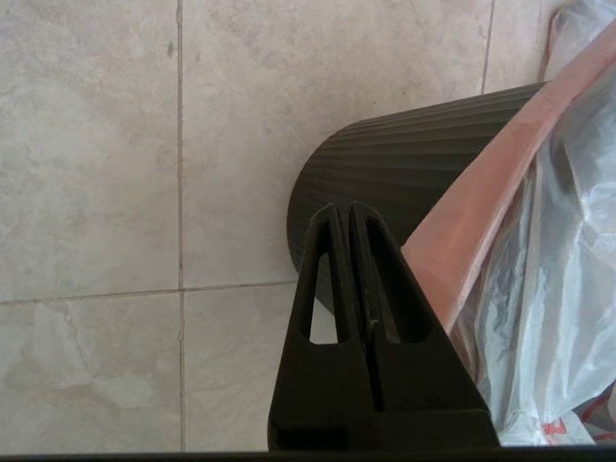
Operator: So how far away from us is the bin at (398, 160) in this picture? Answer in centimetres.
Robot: The bin at (398, 160) sits about 25.1 cm away.
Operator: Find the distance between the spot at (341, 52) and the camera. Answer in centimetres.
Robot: It's roughly 37.9 cm from the lens.
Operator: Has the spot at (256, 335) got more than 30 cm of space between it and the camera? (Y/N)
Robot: Y
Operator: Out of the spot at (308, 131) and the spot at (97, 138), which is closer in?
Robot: The nearer one is the spot at (97, 138).
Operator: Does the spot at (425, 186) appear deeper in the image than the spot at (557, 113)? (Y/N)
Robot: Y
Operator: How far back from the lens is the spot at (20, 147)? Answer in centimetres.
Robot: It's roughly 30.4 cm from the lens.
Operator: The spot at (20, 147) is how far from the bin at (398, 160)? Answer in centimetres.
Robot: Roughly 27.0 cm.
